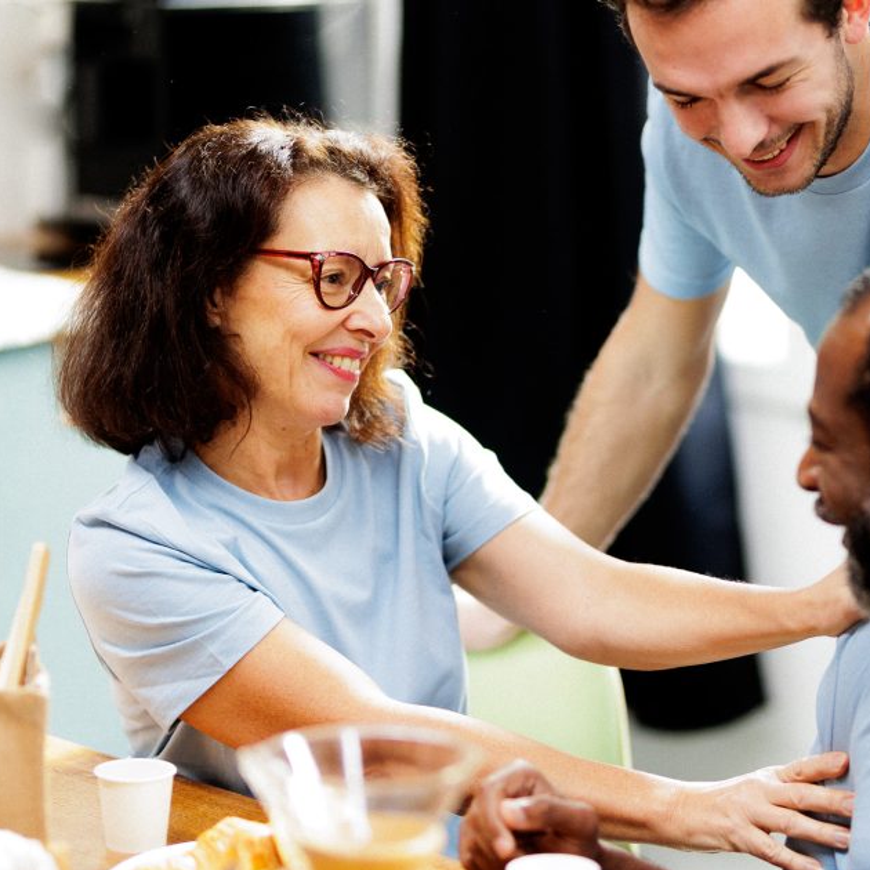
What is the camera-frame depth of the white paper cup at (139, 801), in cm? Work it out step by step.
Edge pixels: (134, 757), (134, 855)
Physical span across the line of sight ≈ 7.8 cm
Span in pixels = 855 − 757 = 98 px
Focal length ≈ 3270 px
Distance from the camera = focal length × physical span / span in pixels = 3270 × 7.8 / 98 = 260.3 cm
